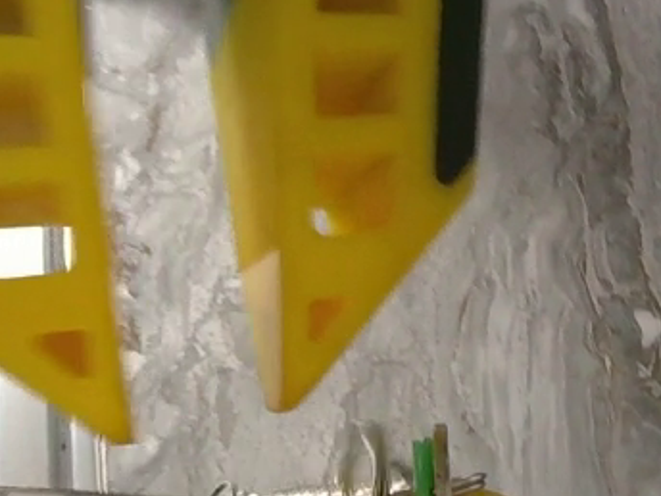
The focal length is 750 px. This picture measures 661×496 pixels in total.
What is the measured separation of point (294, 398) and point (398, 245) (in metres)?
0.024

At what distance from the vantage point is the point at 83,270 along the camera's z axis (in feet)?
0.273

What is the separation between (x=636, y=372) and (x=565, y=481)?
77 millimetres

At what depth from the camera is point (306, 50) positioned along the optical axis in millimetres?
85

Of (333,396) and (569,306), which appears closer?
(333,396)

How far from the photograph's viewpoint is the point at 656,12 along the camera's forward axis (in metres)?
0.506

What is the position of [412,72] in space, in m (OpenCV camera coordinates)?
(0.010, -0.021, 0.090)

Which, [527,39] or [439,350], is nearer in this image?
[439,350]

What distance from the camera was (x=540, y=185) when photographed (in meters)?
0.432

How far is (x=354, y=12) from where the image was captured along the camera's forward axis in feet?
0.308

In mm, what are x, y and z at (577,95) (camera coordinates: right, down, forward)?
(157, -97, 463)

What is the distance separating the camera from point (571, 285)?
0.411 m

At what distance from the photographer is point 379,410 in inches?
14.36

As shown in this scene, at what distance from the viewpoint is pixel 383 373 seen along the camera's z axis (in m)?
0.372

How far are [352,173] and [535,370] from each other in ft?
1.046

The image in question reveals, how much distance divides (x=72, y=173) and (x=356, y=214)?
0.037 meters

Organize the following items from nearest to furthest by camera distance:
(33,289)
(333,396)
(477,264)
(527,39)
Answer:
1. (33,289)
2. (333,396)
3. (477,264)
4. (527,39)
